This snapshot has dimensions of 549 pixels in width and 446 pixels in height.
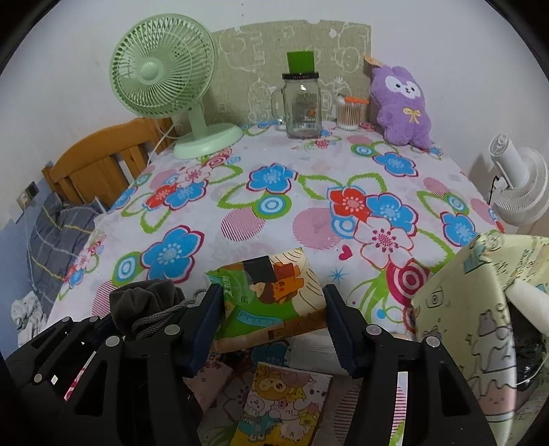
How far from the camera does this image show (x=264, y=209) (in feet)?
0.842

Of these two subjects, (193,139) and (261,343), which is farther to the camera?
(193,139)

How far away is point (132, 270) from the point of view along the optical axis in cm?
21.4

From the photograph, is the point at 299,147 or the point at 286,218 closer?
the point at 286,218

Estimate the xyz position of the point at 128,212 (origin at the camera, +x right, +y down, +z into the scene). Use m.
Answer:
(-0.251, -0.040, 0.303)

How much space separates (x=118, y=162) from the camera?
0.603 m

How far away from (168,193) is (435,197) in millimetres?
419

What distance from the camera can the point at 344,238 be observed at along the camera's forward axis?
211mm

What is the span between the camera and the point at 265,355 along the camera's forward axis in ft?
0.470

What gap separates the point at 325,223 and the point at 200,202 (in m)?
0.174

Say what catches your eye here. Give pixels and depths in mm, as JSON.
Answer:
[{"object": "tissue pack", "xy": [271, 292], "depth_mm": 116}]

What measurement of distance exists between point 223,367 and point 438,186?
1.215 ft

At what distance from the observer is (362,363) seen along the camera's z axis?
0.060 m

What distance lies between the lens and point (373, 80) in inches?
13.54

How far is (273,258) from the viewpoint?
5.34 inches

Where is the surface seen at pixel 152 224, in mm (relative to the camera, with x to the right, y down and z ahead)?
(-171, -15, 268)

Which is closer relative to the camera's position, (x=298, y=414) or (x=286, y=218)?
(x=298, y=414)

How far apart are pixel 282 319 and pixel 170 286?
7.2cm
